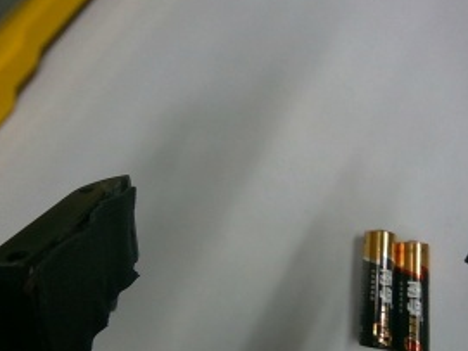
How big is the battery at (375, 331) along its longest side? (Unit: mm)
48 millimeters
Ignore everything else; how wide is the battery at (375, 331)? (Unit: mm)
12 millimeters
